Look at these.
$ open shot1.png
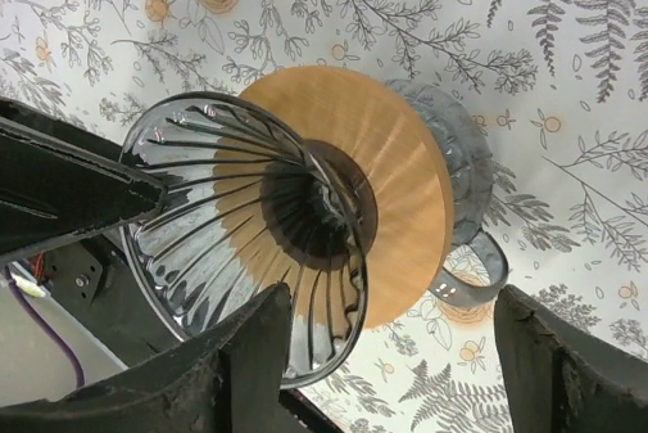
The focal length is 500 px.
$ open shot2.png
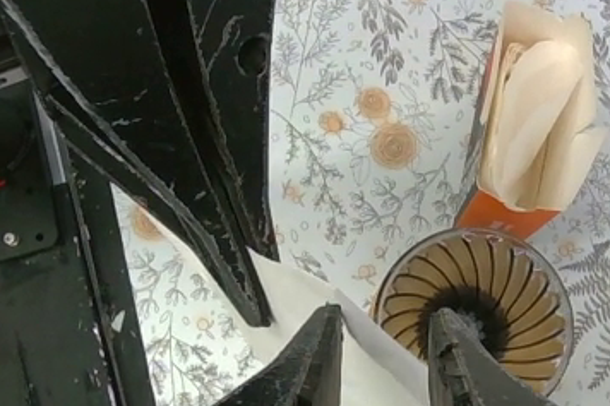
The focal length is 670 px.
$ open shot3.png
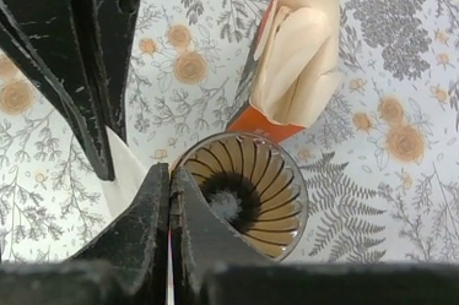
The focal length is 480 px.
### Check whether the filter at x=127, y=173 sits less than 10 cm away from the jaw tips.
Yes

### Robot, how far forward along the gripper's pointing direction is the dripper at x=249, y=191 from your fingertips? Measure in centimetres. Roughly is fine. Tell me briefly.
About 14 cm, forward only.

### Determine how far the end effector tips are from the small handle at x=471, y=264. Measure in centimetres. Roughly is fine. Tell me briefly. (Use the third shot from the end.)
About 18 cm.

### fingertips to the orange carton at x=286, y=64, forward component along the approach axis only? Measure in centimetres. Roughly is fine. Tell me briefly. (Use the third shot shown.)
Roughly 24 cm.

